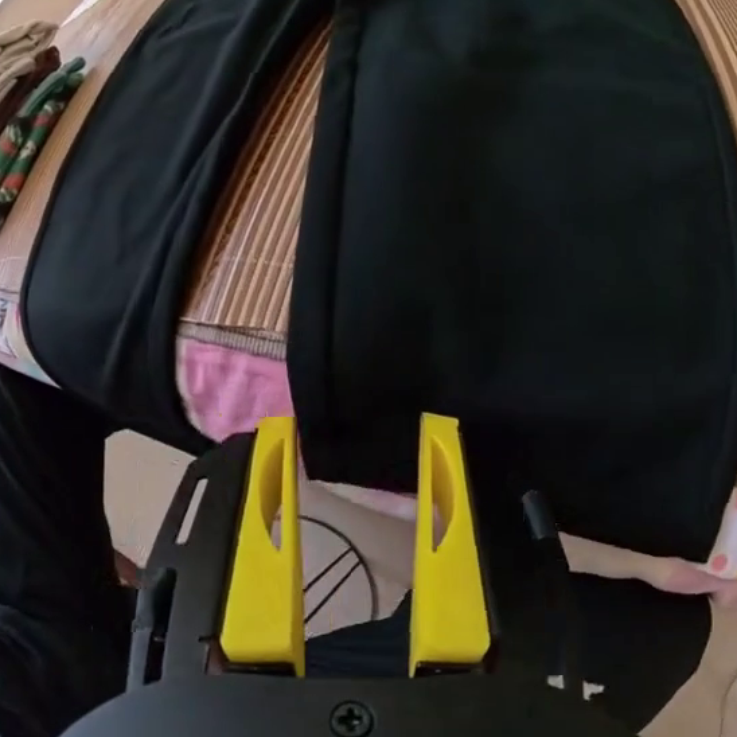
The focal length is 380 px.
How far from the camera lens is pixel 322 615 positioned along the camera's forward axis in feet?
2.40

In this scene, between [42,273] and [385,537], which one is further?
[385,537]

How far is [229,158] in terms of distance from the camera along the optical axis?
213mm

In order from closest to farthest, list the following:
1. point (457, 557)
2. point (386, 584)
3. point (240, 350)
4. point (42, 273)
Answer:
point (457, 557)
point (240, 350)
point (42, 273)
point (386, 584)

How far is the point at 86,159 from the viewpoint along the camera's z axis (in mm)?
285

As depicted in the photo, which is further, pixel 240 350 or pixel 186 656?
pixel 240 350

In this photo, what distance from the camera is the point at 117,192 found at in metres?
0.25

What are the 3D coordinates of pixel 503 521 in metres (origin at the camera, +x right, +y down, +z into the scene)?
(0.032, 0.034, 0.079)

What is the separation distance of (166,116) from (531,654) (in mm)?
389

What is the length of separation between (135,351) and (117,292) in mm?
47

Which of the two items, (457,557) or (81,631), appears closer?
(457,557)

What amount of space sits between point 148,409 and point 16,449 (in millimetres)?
238

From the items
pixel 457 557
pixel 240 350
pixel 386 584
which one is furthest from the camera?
pixel 386 584

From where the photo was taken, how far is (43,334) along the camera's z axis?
0.26 m

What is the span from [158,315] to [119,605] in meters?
0.34

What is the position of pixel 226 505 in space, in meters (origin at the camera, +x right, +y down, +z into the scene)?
(-0.033, 0.031, 0.081)

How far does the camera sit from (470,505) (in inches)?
3.27

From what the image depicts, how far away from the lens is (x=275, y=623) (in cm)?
5.6

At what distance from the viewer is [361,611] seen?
27.71 inches

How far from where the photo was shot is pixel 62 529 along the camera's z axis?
0.968ft

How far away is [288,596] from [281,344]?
129 millimetres

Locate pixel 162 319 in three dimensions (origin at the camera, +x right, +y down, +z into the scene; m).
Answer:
(-0.119, -0.032, 0.201)

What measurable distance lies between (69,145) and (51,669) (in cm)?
55.6
